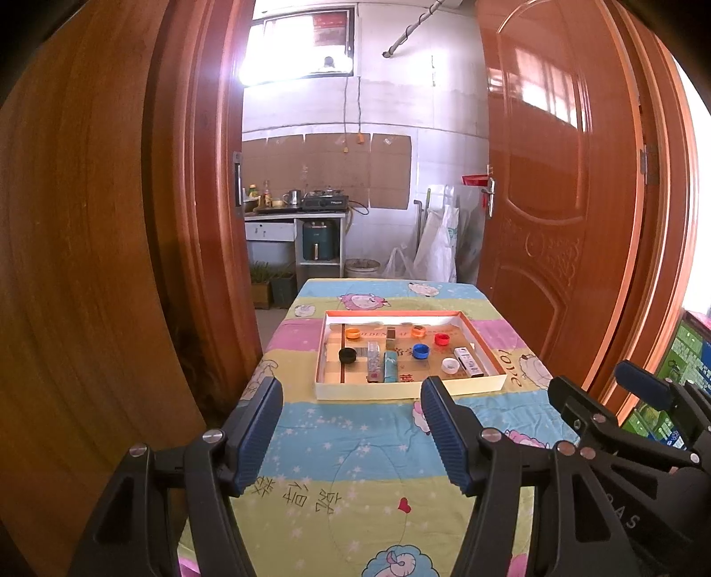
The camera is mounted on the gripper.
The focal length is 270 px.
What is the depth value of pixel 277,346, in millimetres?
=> It's roughly 500 mm from the lens.
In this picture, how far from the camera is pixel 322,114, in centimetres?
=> Somewhere near 186.9 cm.
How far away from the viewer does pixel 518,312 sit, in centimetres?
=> That's 91.2 cm.
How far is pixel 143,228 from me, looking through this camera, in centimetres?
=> 18.6 cm or so.
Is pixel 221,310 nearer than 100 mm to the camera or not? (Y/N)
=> N
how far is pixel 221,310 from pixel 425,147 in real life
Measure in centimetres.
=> Just about 227.7 cm.
